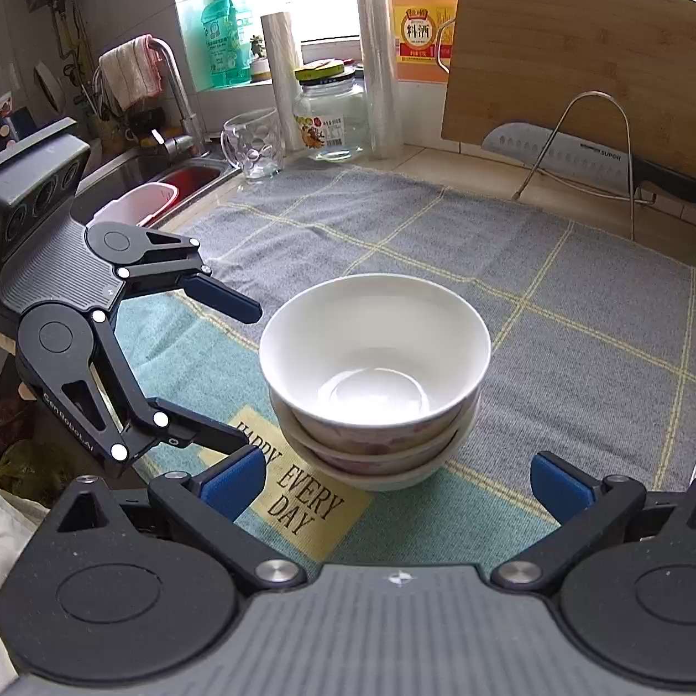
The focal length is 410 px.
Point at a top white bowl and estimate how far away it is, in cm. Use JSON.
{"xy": [362, 350], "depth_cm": 24.3}
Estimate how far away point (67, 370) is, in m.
0.137
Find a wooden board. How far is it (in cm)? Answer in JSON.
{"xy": [534, 43], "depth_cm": 34.3}
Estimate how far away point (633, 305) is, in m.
0.323
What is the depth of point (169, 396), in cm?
29.3
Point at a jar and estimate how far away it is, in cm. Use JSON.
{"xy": [329, 108], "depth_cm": 49.5}
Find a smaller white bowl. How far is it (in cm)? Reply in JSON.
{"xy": [393, 482], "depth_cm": 18.9}
